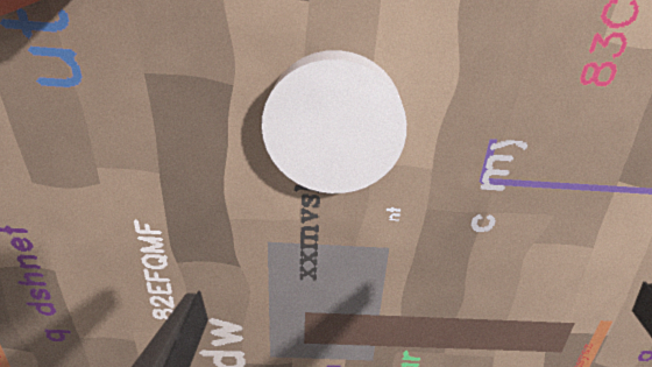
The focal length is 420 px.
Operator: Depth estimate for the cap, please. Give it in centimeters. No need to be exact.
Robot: Estimated at 14 centimeters.
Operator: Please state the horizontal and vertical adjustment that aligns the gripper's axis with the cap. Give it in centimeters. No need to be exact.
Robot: Adjust 2 centimeters to the left and 2 centimeters up.
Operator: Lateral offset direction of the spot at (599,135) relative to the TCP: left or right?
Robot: Easy: right.
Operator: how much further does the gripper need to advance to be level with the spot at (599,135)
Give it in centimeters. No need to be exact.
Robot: About 8 centimeters along the axis.
